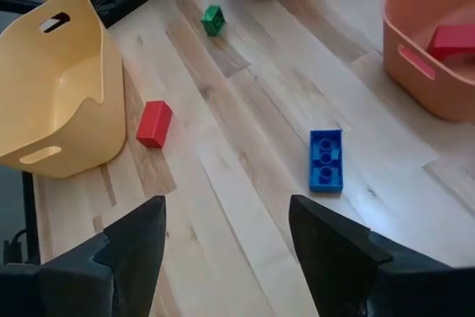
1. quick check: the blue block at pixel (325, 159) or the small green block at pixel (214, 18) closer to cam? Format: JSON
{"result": "blue block"}
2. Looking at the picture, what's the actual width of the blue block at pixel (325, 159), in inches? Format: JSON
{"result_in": 1.2}
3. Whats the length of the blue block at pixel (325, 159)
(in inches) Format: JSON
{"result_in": 2.6}
